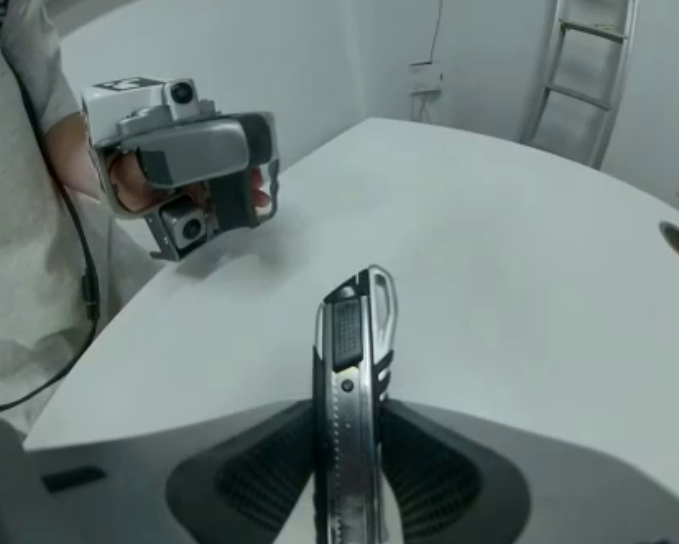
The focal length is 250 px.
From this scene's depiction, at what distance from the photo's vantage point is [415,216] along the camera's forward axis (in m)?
0.27

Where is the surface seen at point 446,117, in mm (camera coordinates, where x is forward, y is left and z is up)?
(1697, -837, 1227)

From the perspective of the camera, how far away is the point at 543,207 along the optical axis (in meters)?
0.24

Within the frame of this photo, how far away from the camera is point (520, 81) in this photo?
1179mm

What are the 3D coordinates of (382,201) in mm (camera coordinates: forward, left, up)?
(297, -52, 87)

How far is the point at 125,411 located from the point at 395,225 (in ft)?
1.12

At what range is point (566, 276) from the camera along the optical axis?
183 millimetres

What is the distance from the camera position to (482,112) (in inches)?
58.62

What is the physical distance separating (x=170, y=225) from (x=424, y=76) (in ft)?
6.57

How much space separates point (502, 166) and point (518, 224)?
0.425 feet

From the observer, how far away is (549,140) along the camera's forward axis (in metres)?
1.26

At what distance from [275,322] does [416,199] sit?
0.21 meters

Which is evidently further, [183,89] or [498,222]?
[498,222]

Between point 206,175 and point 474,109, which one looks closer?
point 206,175

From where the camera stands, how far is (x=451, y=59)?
137.9cm

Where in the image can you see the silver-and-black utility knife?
(352, 421)

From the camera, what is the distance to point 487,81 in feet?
4.33
